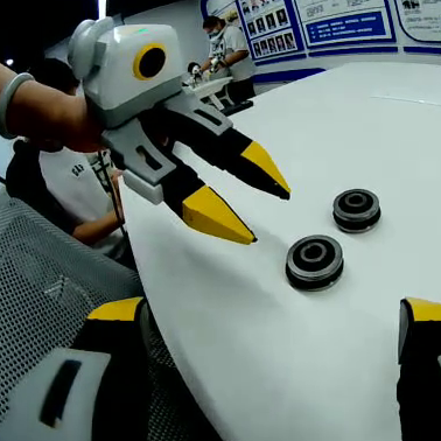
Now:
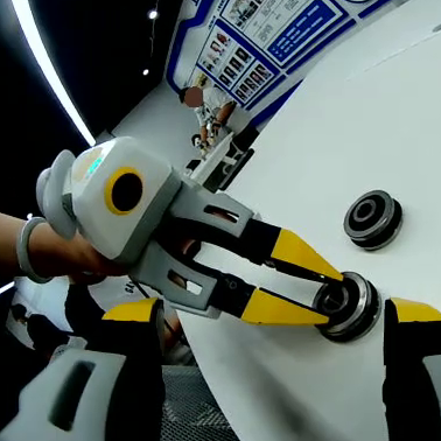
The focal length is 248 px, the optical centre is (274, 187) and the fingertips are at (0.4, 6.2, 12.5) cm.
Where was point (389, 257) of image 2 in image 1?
[358, 242]
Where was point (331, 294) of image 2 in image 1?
[312, 246]
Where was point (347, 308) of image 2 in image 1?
[320, 263]
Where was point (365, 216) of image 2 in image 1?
[354, 204]
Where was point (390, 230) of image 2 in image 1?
[367, 224]
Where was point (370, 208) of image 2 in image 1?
[361, 200]
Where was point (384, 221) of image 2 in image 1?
[367, 215]
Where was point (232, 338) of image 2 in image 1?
[176, 242]
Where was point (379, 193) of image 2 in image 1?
[371, 194]
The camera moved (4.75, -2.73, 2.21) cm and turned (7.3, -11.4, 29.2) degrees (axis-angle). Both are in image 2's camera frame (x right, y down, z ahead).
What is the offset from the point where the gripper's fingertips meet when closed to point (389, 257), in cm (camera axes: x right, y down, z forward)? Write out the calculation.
Same point in image 1: (358, 242)
Lens distortion: noticeable, but triangulation still works here
Corrected for the turn = (358, 242) rotated by (-7.3, 11.4, -29.2) degrees = (447, 214)
Shift in x = 447 - 389 = 58 px
Pixels from centre = 447 - 274 = 173 px
Depth = (focal length * move right - pixels from centre * move ahead) / shift = (248 * 4.75 - 173 * 2.21) / 58 = (1178 - 382.33) / 58 = 795.67 / 58 = 13.7 cm
Right of the camera ≈ 7.1 cm
Down from the camera ≈ 4.4 cm
From the fingertips = (right, down, depth) - fingertips = (7.1, 4.4, 13.7) - (0.4, 6.2, 12.5) = (6.7, -1.8, 1.2) cm
Between the fingers? no
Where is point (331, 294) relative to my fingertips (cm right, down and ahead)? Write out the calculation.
Same point in image 1: (312, 246)
Lens distortion: noticeable, but triangulation still works here
Corrected for the turn = (312, 246) rotated by (-7.3, 11.4, -29.2) degrees = (400, 242)
Shift in x = 400 - 331 = 69 px
Pixels from centre = 400 - 274 = 126 px
Depth = (focal length * move right - pixels from centre * move ahead) / shift = (248 * 4.75 - 126 * 2.21) / 69 = (1178 - 278.46) / 69 = 899.54 / 69 = 13.0 cm
Right of the camera ≈ 3.3 cm
Down from the camera ≈ 6.2 cm
From the fingertips = (right, down, depth) - fingertips = (3.3, 6.2, 13.0) - (0.4, 6.2, 12.5) = (2.9, 0.0, 0.5) cm
Between the fingers? maybe
